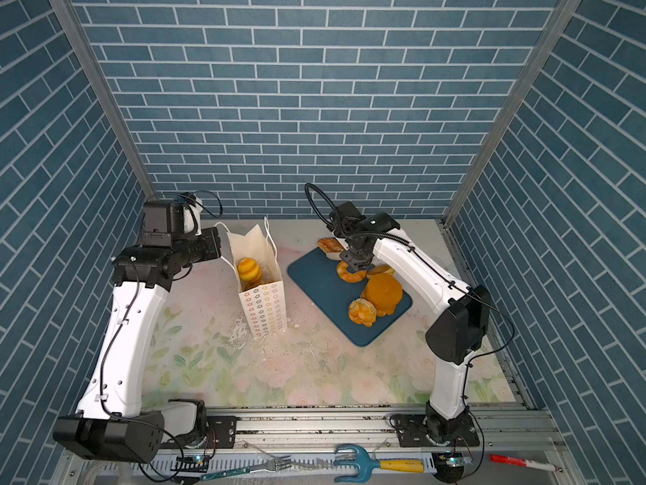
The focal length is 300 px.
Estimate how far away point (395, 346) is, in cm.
90.1
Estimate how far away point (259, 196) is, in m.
1.20
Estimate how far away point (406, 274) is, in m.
0.57
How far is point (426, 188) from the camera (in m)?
1.17
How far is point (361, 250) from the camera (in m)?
0.68
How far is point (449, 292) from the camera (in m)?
0.51
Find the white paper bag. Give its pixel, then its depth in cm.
(261, 286), 72.6 cm
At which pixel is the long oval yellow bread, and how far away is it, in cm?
(250, 273), 89.9 cm
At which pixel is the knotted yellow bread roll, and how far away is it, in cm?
(362, 311), 89.3 cm
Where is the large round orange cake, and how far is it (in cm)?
(384, 291), 92.3 cm
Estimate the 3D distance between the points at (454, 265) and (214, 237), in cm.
91.1
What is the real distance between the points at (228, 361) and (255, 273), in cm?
26.9
